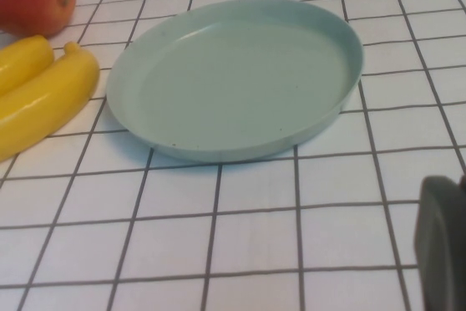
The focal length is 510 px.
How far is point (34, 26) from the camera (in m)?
0.452
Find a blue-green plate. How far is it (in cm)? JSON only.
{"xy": [235, 77], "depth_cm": 39.0}
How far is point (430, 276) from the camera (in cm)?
10.9
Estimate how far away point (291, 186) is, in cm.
30.4
